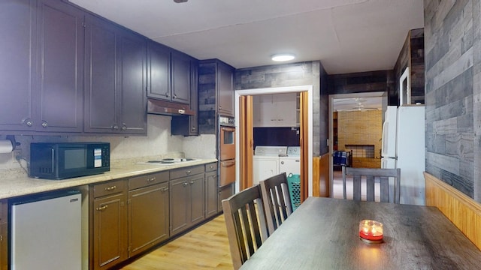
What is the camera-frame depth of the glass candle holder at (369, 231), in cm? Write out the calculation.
Opposite edges: (358, 231), (383, 231)
Physical size parallel to the image plane ≈ 10.9 cm
Size in the image = 383 - 358 = 25 px
Focal length ≈ 290 px
Depth = focal length · physical size / size in the image = 290 · 10.9 / 25 = 126.4 cm
